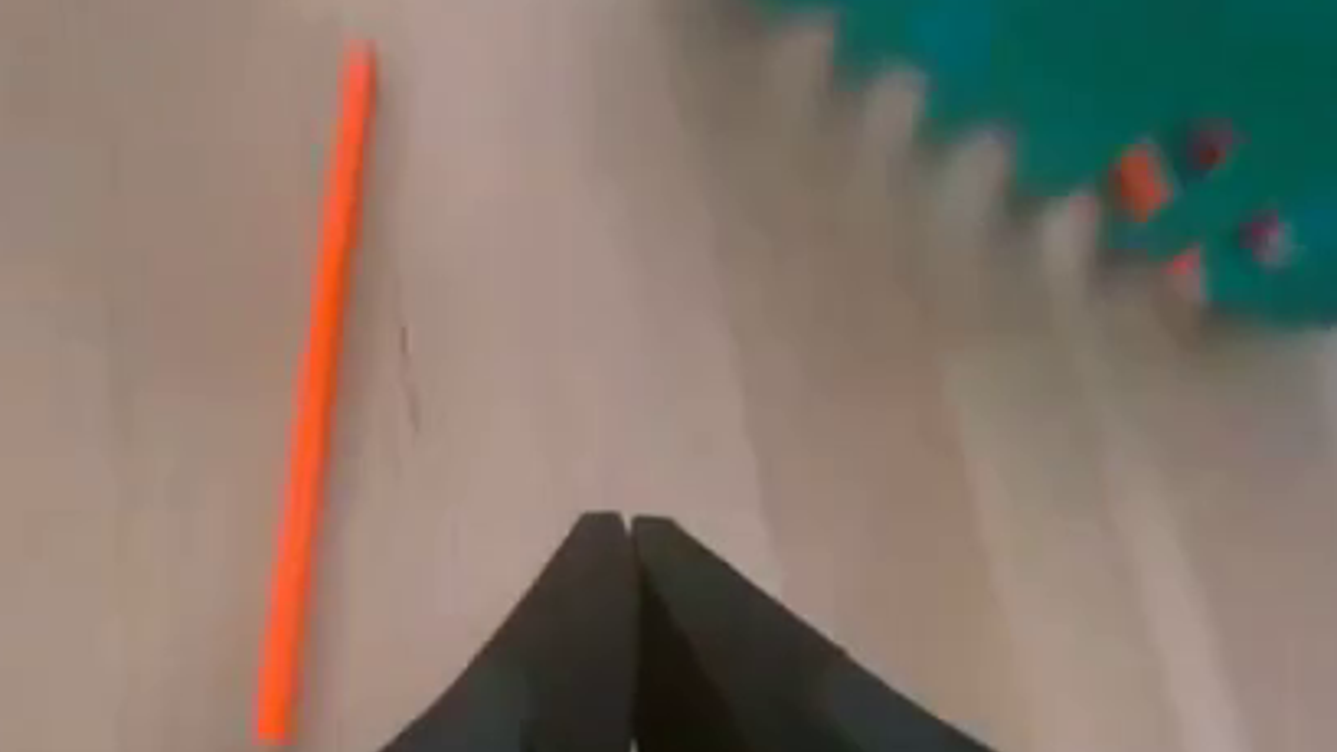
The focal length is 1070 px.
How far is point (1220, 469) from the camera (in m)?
0.242
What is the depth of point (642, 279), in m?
0.247
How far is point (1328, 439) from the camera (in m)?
0.246
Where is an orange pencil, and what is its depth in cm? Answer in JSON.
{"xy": [357, 93], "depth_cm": 25.4}
